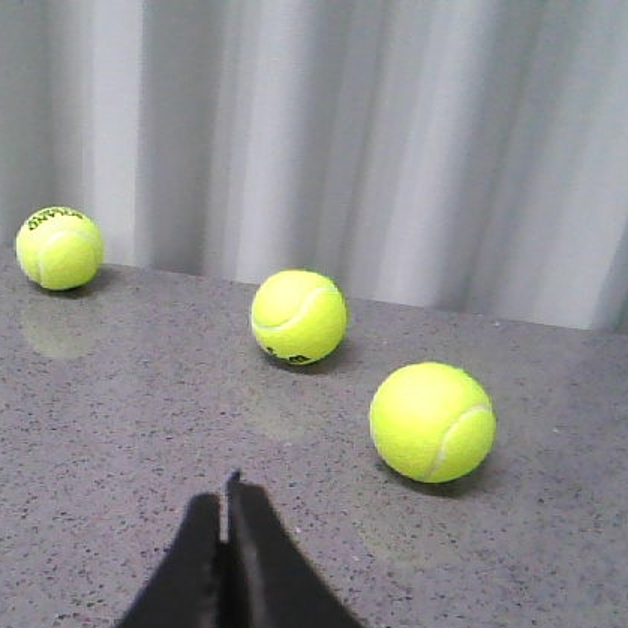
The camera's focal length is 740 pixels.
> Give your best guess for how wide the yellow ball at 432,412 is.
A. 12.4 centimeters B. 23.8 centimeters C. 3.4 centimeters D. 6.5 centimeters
D
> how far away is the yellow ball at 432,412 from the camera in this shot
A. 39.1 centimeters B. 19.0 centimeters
A
